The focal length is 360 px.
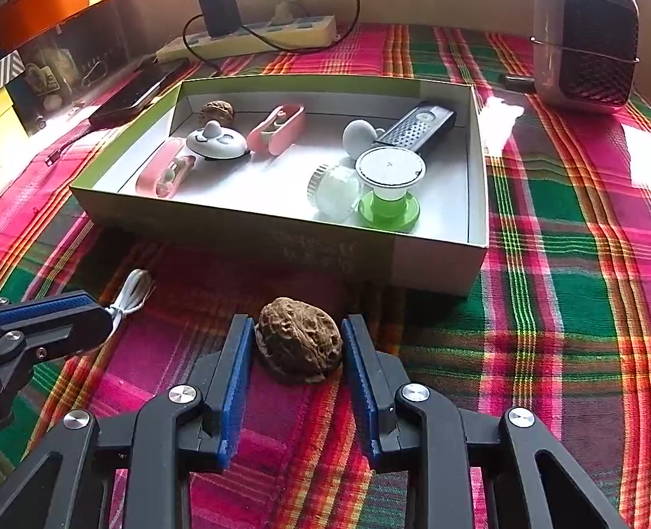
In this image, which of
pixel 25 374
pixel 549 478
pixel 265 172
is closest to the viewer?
pixel 549 478

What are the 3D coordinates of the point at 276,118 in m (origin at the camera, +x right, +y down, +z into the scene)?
(-0.034, -0.103, 0.236)

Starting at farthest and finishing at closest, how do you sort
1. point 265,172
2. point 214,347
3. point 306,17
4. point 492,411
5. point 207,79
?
point 306,17, point 207,79, point 265,172, point 214,347, point 492,411

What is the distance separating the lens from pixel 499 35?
0.394 metres

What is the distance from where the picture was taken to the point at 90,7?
355 millimetres

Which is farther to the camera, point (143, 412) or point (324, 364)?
point (324, 364)

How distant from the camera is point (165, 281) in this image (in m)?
0.177

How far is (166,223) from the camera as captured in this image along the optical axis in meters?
0.178

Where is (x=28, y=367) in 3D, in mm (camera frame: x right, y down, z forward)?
(-105, 41, 92)

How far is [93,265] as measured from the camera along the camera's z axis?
7.43 inches

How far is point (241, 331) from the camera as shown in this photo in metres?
0.107

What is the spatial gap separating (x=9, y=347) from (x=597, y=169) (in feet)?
1.148

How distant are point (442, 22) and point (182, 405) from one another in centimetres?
55.9

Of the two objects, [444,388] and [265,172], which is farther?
[265,172]

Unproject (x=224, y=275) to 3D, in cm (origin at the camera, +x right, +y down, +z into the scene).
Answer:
(-5.1, 0.6, 17.6)

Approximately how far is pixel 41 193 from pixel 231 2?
35.3 centimetres

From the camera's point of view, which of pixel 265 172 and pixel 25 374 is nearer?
pixel 25 374

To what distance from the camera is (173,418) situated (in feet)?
0.230

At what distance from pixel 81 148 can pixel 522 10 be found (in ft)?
1.995

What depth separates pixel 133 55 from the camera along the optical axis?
0.509 metres

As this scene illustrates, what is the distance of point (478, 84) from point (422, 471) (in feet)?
1.097

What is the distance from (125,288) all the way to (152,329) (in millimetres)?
25

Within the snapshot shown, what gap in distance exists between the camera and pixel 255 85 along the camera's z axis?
0.253 m
